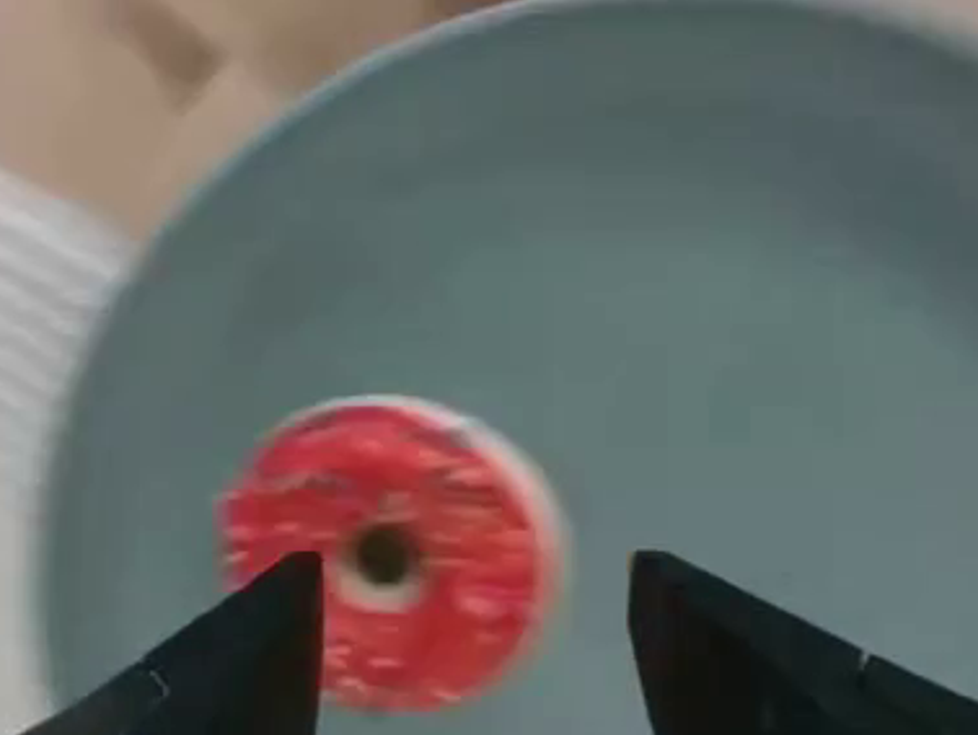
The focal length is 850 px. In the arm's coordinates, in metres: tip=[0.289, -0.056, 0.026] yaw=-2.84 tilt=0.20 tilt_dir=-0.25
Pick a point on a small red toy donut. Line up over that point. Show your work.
Small red toy donut: at (389, 549)
Spot straight below the gripper: (505, 552)
Error right in the picture ~ -0.017 m
Error up in the picture ~ -0.001 m
Picture right, in the arm's axes = (cos(yaw), sin(yaw)) = (cos(-2.84), sin(-2.84)) = (-0.955, -0.297)
Picture up, in the arm's axes = (-sin(yaw), cos(yaw)) = (0.297, -0.955)
Move = error right * picture right + error up * picture up = -0.017 * (-0.955, -0.297) + (-0.001) * (0.297, -0.955) = (0.016, 0.006) m
Target = tip + move = (0.289, -0.056) + (0.016, 0.006) = (0.305, -0.050) m
Length of the move = sqrt(0.016**2 + 0.006**2) = 0.017 m
Lined up to begin with (within 0.02 m)? 0.017 < 0.02, so yes
